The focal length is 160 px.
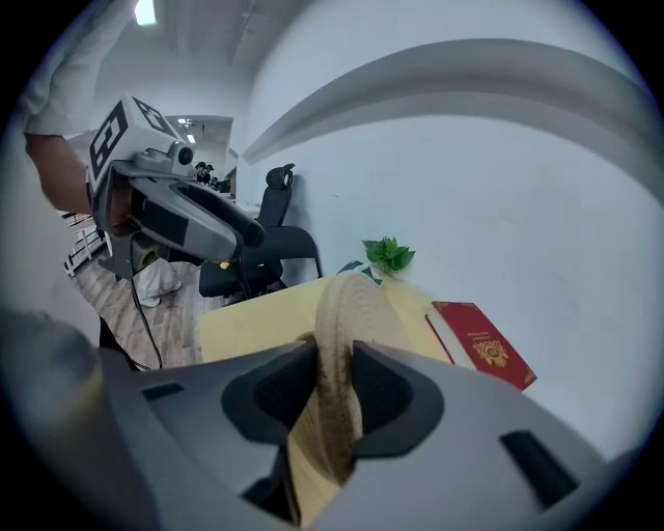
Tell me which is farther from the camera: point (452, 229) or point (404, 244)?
point (404, 244)

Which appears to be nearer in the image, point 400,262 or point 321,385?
point 321,385

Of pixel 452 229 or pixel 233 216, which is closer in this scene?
pixel 233 216

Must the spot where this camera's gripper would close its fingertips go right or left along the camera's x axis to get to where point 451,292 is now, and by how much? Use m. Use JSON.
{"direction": "right", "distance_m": 0.385}

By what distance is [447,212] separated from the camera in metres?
0.41

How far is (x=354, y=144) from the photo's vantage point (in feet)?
2.01

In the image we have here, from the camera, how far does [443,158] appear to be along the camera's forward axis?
370mm

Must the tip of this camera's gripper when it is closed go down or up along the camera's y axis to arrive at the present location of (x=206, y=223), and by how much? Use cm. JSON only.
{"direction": "up", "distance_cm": 8.0}

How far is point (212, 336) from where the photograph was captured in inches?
10.29

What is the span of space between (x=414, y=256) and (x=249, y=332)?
54.5cm

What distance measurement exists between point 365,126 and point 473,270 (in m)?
0.70

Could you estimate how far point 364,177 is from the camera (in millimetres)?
617

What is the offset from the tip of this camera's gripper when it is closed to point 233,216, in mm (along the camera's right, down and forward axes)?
(-97, -103, 35)

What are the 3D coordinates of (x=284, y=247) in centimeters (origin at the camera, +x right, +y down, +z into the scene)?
(-28.2, -9.9, 85.5)

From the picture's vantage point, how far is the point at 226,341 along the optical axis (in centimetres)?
26.0

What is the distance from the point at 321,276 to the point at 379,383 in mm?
944

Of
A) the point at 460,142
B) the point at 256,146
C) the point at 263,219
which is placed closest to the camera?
the point at 460,142

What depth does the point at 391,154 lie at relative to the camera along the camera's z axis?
1.635ft

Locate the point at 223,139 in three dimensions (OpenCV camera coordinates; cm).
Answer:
(-344.8, -389.3, 345.5)

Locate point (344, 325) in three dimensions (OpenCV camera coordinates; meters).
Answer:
(0.007, 0.044, 0.110)

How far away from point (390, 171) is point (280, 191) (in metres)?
0.71

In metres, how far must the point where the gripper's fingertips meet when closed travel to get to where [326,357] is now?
0.01

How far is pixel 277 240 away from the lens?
0.83m

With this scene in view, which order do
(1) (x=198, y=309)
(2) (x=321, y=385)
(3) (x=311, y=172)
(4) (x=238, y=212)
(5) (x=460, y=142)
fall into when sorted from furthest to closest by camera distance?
(1) (x=198, y=309) → (3) (x=311, y=172) → (5) (x=460, y=142) → (4) (x=238, y=212) → (2) (x=321, y=385)

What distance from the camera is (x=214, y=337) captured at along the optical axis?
260 mm

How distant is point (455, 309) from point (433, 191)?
0.36 metres

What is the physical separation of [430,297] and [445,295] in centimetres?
5.3
